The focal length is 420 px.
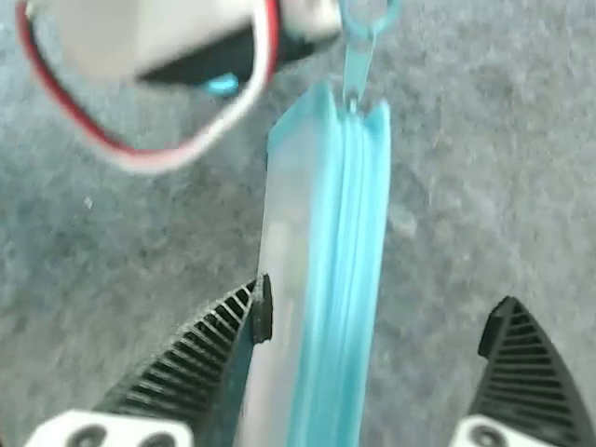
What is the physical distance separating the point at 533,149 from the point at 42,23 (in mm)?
273

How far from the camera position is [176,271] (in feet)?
0.72

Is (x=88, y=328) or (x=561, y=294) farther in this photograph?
(x=561, y=294)

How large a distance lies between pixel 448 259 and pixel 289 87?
0.13 metres

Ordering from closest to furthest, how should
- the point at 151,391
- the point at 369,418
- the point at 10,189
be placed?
the point at 151,391 → the point at 10,189 → the point at 369,418

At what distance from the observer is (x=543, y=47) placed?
0.827 ft

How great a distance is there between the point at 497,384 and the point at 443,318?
0.17 metres

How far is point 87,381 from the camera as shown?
21.5cm

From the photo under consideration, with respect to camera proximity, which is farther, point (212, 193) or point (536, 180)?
point (536, 180)

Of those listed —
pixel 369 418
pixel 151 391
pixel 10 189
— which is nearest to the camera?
pixel 151 391

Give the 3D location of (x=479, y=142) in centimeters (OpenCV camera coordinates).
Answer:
(10.0, -4.8, 24.7)

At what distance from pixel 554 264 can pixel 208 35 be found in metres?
0.26

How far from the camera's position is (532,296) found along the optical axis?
0.26m

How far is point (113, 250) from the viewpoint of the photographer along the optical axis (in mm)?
214

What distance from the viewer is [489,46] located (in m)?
0.25

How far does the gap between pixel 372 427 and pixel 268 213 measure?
0.14 m

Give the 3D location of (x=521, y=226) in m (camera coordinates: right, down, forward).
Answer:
(0.128, 0.002, 0.254)

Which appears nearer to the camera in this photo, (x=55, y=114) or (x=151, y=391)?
(x=151, y=391)

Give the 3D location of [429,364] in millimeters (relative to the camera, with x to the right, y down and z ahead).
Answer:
(71, 83, 248)

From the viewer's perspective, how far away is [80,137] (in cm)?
20.8

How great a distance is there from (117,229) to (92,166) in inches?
1.32

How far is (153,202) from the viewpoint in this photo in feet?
0.71

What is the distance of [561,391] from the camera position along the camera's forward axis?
0.282ft
